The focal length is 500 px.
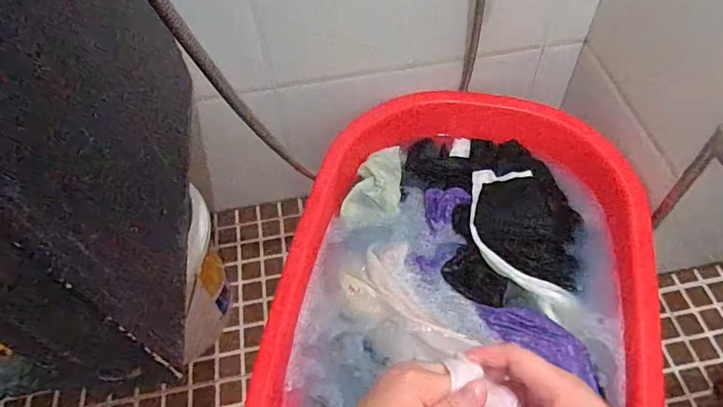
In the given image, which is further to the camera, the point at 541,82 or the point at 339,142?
the point at 541,82

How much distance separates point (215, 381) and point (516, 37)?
752 mm

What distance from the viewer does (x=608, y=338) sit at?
0.639 meters

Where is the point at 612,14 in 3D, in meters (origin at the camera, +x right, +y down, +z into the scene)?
(0.384, -0.289, 0.739)

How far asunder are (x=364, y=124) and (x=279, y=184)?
0.875 ft

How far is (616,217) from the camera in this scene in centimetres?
71.2

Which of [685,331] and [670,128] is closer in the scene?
[670,128]

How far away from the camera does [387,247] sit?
0.743 metres

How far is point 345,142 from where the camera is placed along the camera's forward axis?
783 millimetres

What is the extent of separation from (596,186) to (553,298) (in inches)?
7.76

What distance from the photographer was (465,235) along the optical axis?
2.385ft

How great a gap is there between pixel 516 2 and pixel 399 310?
0.499 metres

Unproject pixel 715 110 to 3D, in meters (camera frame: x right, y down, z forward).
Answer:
(0.416, -0.110, 0.568)

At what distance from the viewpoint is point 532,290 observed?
2.216ft

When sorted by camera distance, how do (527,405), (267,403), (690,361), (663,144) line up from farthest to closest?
(690,361), (663,144), (267,403), (527,405)

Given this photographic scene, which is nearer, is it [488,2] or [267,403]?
[267,403]

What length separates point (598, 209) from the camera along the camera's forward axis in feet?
2.410

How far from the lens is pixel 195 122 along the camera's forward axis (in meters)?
0.837

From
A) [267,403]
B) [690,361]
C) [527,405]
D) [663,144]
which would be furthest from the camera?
[690,361]

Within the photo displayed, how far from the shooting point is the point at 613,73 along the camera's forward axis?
759 mm

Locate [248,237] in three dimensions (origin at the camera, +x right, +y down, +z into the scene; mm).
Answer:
(-224, 68, 999)

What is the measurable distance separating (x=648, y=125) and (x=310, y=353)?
1.862 feet

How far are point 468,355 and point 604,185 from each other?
50.2cm
